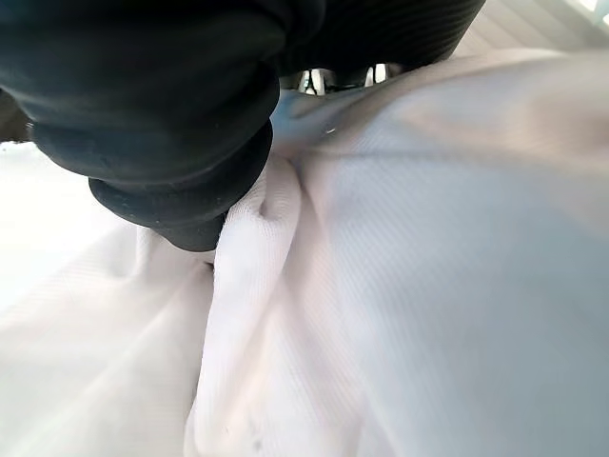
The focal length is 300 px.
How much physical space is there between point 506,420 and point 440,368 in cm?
1.6

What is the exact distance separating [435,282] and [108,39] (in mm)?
79

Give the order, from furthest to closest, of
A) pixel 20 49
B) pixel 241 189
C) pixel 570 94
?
pixel 570 94, pixel 241 189, pixel 20 49

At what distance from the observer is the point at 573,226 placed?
0.077 m

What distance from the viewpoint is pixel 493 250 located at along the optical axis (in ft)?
0.259

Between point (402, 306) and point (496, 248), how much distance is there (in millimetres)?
30

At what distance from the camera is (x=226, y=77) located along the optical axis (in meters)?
0.048

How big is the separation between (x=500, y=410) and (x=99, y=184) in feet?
0.320

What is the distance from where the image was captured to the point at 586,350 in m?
0.067

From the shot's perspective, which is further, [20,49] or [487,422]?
[487,422]

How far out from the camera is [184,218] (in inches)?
2.33

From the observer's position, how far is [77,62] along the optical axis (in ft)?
0.121

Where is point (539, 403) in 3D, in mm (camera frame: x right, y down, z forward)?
(54, 35, 65)

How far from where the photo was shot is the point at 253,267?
6.5cm

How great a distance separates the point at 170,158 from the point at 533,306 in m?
0.088

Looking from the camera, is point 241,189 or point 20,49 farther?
point 241,189

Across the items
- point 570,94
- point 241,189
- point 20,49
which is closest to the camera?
point 20,49

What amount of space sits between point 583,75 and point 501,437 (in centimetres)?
10.6

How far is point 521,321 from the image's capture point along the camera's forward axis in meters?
0.073

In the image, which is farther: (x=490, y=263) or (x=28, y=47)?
(x=490, y=263)

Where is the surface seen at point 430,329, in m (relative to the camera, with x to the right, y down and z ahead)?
(0.034, 0.021, 0.073)

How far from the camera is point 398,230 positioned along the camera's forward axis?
79mm

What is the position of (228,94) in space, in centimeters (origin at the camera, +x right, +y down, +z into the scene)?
(-1.0, -2.5, 5.0)
